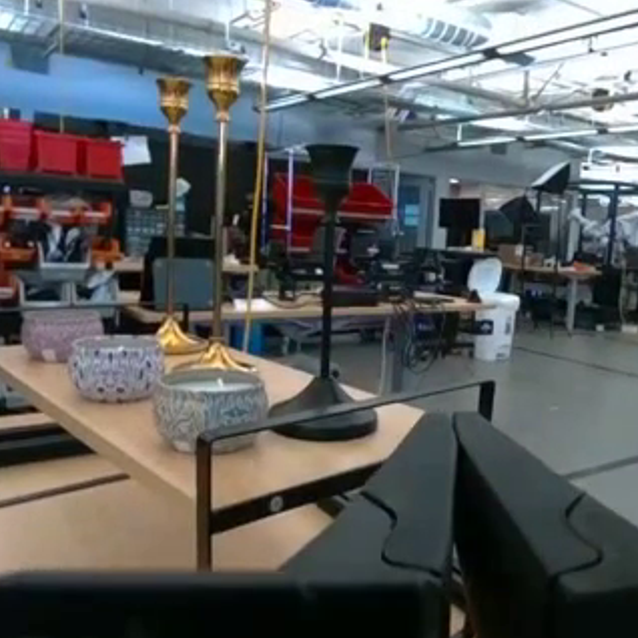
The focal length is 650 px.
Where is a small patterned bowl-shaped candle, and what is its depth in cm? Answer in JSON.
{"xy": [115, 362], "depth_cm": 41.4}
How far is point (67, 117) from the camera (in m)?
4.210
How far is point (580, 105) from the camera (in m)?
5.024
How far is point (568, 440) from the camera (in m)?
3.447
